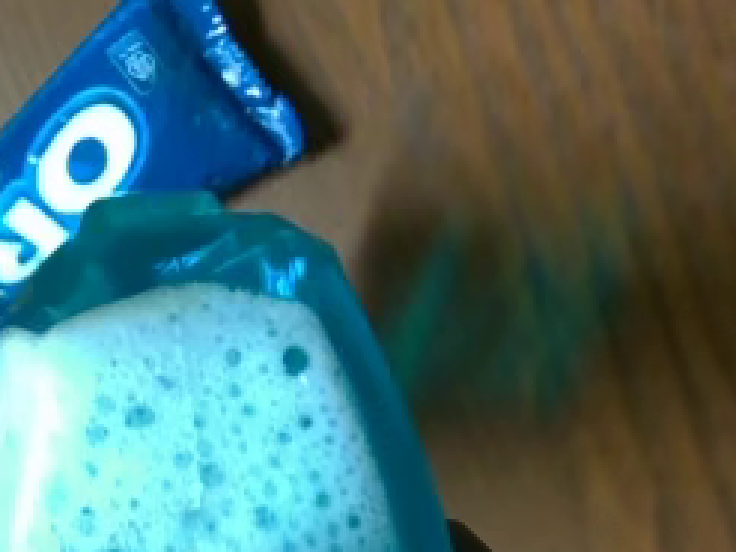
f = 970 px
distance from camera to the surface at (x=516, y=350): 25.8 centimetres.
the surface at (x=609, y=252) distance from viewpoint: 25.9 centimetres.
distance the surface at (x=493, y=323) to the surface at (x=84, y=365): 19.0 centimetres.
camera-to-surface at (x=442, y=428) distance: 25.8 centimetres.
